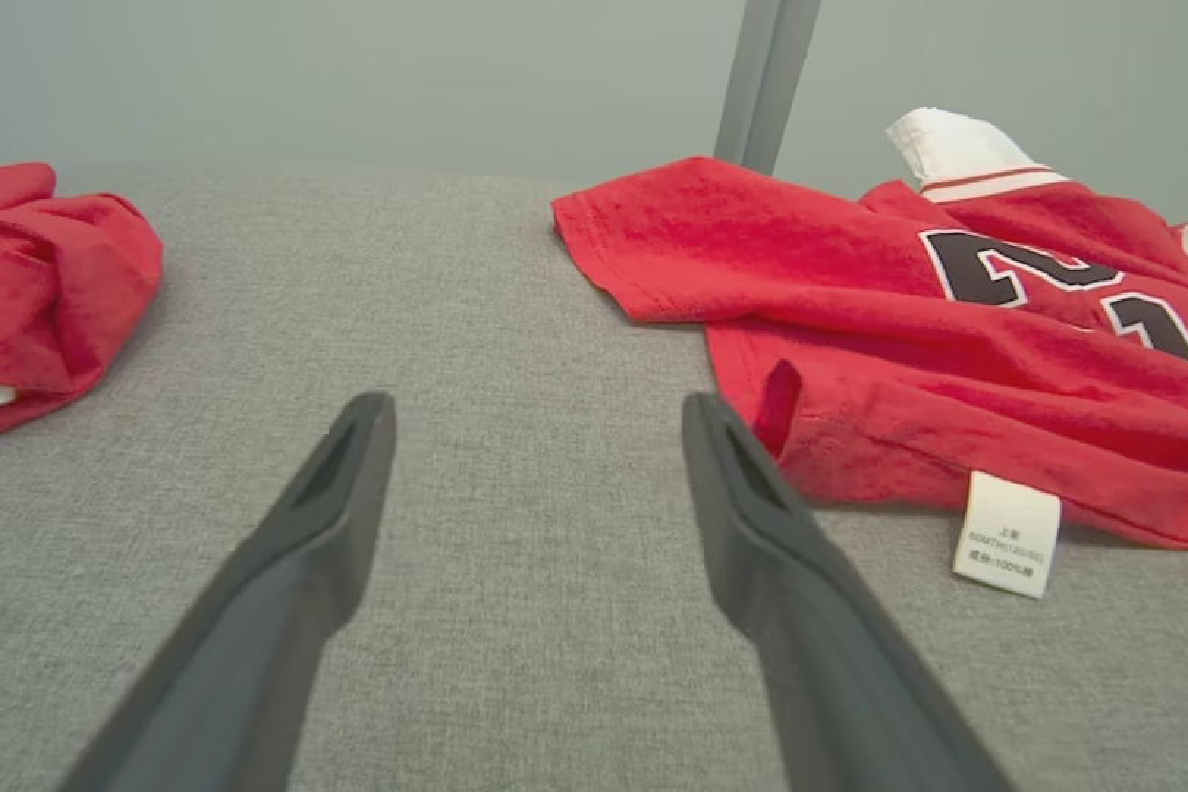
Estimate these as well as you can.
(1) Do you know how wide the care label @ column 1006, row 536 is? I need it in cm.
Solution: 2.7
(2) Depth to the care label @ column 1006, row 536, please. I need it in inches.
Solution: 8.0
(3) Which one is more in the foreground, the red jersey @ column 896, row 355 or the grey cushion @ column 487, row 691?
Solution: grey cushion
